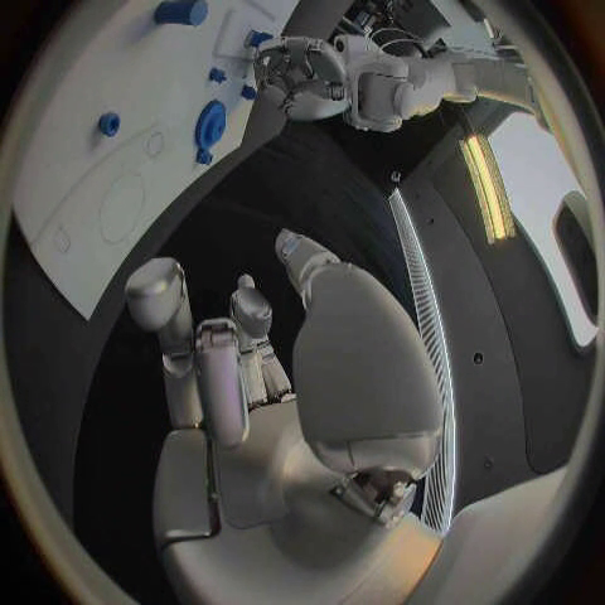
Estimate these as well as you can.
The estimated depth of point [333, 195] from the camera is 1.3 m.
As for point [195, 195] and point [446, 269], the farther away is point [446, 269].
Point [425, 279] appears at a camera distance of 1.6 m.
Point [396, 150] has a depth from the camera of 2.1 m.
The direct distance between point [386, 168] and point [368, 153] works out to 0.4 m.
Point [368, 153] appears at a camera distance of 2.3 m.
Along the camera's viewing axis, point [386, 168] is 2.4 m out.
